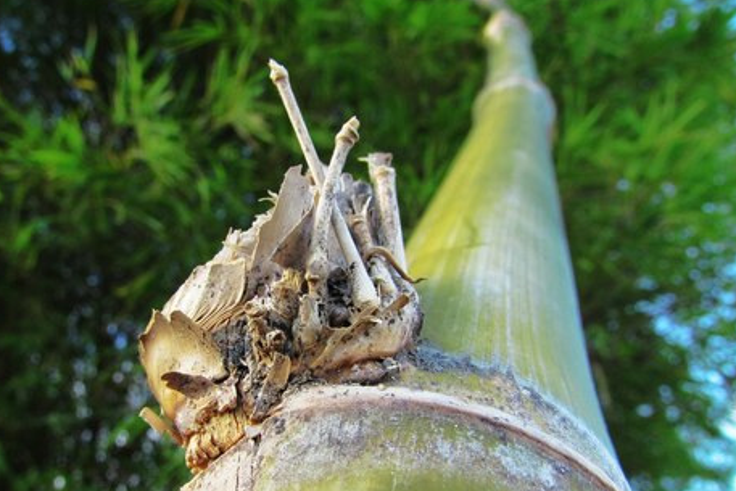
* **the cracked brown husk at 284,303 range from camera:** 8 inches
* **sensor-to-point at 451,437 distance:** 8 inches
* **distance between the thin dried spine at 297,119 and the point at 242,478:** 3 inches
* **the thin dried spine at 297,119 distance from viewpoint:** 9 inches
